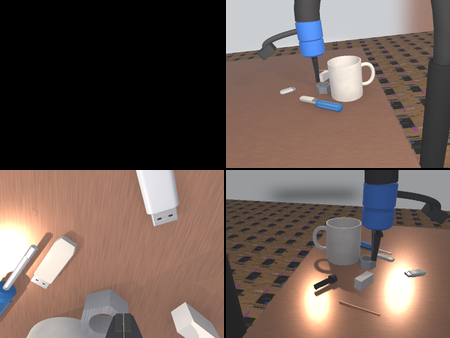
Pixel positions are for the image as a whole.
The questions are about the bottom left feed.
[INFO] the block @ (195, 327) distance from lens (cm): 14.6
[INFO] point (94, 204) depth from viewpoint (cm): 12.5
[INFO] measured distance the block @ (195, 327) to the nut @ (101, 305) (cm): 8.1
